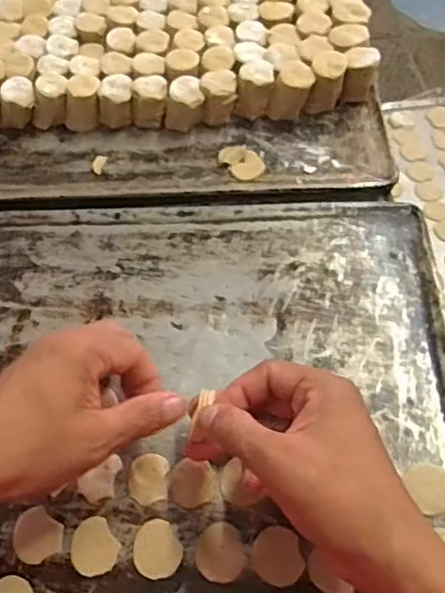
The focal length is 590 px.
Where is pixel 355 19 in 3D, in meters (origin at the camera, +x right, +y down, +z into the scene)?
(0.122, -0.259, 0.560)

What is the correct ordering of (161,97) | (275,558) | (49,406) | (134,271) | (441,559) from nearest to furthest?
1. (441,559)
2. (49,406)
3. (275,558)
4. (134,271)
5. (161,97)

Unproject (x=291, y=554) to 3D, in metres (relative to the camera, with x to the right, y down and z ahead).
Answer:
(0.040, 0.153, 0.368)

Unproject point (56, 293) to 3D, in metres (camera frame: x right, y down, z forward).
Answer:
(-0.133, -0.003, 0.460)

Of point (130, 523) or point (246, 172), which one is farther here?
point (246, 172)

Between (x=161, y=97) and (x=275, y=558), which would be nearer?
(x=275, y=558)

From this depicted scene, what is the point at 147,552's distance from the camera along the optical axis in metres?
0.366

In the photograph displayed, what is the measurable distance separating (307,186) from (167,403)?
24.3cm

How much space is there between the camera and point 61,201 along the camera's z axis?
1.664ft

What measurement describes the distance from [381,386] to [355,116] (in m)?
0.261

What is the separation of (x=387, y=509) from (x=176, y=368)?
0.610 feet

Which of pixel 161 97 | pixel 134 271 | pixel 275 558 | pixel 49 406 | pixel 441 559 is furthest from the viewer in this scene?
pixel 161 97

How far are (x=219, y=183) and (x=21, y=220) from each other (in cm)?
17.6

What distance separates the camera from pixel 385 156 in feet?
1.702

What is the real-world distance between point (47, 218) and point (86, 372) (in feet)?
0.714

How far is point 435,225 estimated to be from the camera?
70.4 centimetres

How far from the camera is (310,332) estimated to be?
1.441 feet

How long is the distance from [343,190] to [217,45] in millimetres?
188

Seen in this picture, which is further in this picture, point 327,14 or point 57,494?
point 327,14

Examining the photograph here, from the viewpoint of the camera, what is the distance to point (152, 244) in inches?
19.09

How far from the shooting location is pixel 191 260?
476mm

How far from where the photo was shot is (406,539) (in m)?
0.283

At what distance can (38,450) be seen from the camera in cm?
30.3
